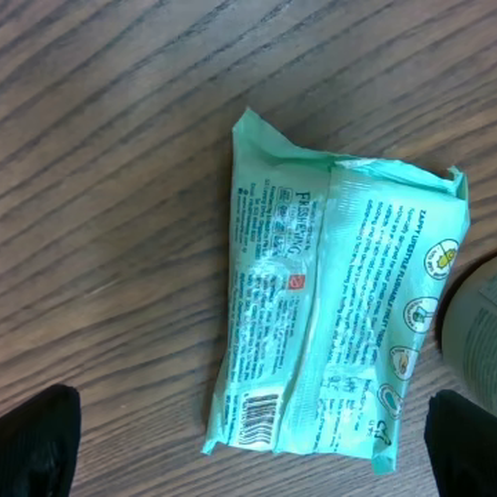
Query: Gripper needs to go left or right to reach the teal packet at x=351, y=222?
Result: right
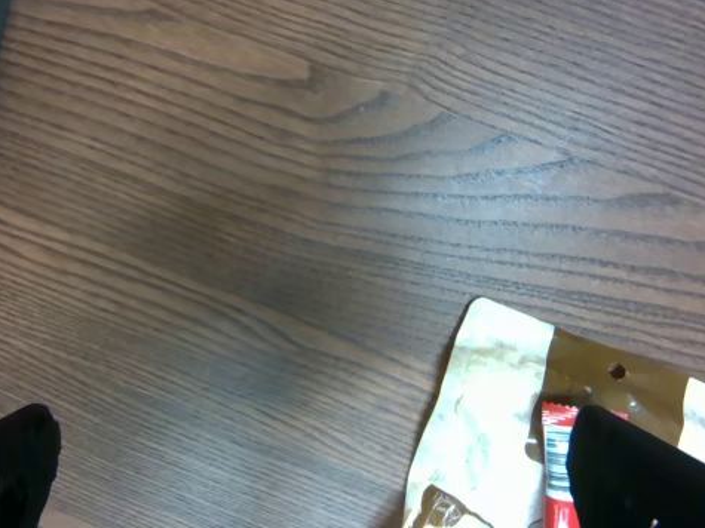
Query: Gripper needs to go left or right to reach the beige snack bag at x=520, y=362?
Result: right
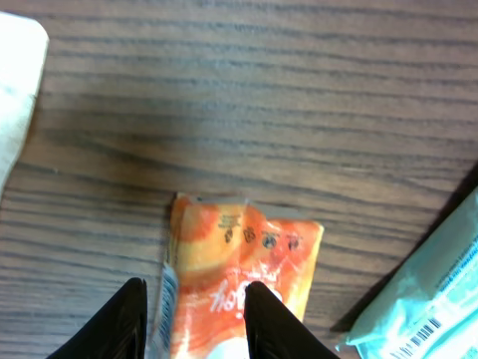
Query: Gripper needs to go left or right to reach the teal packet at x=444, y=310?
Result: right
